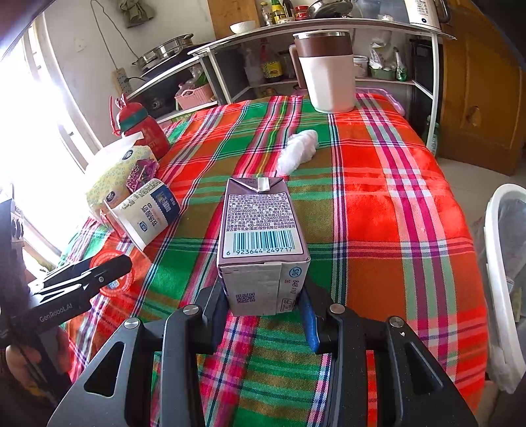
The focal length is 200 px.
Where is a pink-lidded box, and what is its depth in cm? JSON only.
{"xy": [263, 258], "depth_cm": 7.7}
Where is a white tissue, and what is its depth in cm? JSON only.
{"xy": [302, 146], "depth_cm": 18.3}
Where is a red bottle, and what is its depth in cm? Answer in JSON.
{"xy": [134, 119], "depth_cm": 27.6}
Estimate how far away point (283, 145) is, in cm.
23.4
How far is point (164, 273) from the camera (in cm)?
16.2
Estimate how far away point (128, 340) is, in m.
0.053
